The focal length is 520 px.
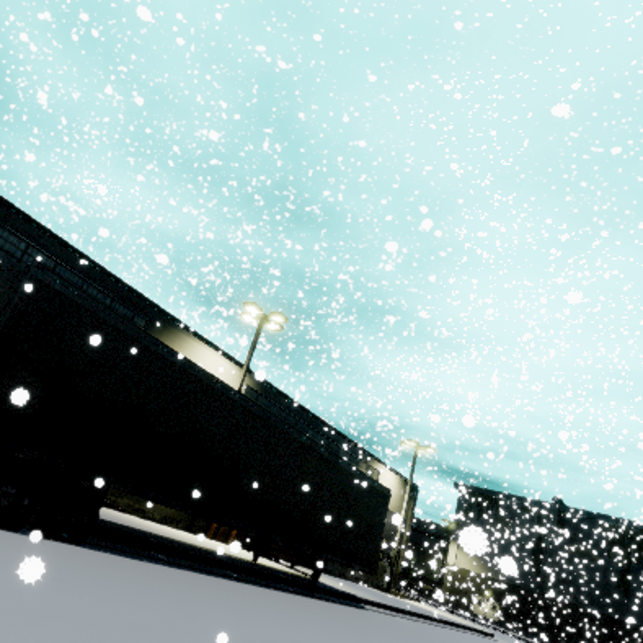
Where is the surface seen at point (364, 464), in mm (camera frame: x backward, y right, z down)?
(-36687, 2517, 9676)

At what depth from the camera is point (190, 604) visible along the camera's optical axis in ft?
24.4

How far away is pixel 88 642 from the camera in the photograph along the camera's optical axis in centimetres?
416

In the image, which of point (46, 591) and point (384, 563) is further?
point (384, 563)

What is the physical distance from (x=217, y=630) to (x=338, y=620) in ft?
21.9

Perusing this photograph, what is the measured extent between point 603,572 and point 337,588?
61078mm

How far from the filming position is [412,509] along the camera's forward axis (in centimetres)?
4221

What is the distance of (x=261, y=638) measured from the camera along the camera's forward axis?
6995mm

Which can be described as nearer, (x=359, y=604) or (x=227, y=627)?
(x=227, y=627)

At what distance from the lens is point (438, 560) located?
7761 centimetres

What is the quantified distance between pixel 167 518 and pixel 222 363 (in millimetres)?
7263

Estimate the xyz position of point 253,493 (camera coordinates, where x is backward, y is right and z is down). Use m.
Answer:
(-12.73, -1.77, 4.18)

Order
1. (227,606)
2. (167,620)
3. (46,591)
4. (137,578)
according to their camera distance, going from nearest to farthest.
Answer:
(46,591) → (167,620) → (137,578) → (227,606)

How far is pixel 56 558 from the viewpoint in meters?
6.91

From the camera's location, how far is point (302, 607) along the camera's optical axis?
1208cm

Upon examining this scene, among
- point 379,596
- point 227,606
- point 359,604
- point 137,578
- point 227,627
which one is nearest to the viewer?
point 227,627

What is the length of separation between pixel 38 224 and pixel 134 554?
12036 mm

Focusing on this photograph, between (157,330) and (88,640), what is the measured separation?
714 inches

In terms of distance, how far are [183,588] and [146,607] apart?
262cm

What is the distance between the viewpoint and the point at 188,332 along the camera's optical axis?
75.0ft

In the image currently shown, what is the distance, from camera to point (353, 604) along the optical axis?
17.5 metres

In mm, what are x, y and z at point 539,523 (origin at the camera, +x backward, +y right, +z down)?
(-72119, 26684, 25513)
